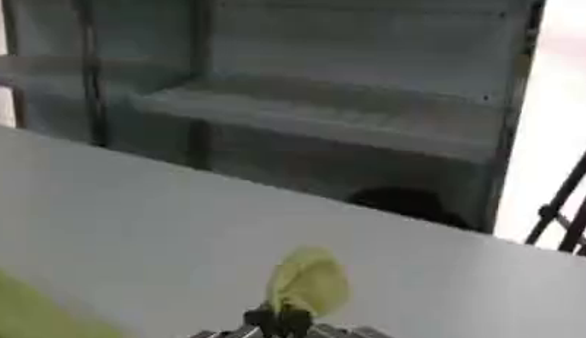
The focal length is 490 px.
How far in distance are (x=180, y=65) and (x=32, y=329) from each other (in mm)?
1264

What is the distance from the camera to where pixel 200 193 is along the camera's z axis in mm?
534

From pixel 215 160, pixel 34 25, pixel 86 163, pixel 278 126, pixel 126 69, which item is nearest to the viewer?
pixel 86 163

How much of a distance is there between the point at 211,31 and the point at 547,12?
0.92 metres

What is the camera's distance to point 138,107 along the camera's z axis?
128.8cm

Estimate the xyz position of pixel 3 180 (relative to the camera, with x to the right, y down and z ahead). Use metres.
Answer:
(-0.344, 0.013, 0.555)

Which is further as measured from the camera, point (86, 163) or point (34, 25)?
point (34, 25)

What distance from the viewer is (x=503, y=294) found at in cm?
37.3

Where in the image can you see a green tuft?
[307,280]

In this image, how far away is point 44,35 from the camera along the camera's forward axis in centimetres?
184.9

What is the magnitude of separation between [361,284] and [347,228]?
0.311 ft

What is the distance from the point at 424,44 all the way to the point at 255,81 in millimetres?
480

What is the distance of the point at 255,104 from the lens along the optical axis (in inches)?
47.86

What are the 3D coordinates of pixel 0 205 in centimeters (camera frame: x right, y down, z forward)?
(-30.8, 3.8, 49.0)

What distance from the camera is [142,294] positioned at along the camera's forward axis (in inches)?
13.88

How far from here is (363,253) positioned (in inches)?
16.62

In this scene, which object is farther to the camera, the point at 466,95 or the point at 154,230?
the point at 466,95

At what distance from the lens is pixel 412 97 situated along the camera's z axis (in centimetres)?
128.5
